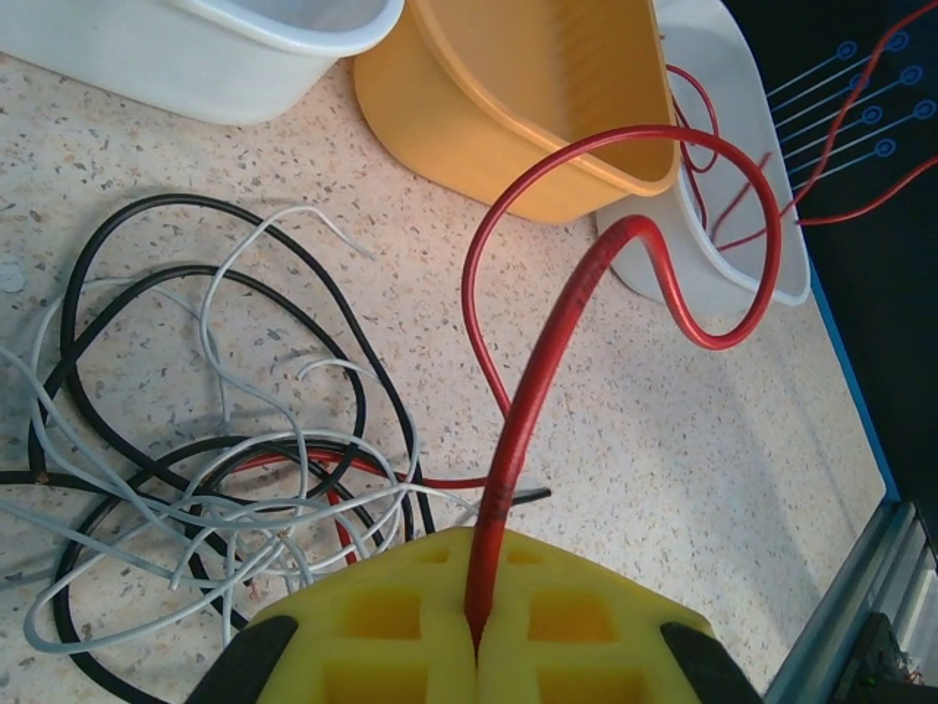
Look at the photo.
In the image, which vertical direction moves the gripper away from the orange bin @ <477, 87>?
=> Down.
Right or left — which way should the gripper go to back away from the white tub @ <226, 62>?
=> Right.
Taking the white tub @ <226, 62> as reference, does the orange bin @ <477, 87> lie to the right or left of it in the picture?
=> Right.
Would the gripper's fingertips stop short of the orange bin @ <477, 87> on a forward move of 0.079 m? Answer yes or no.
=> Yes.
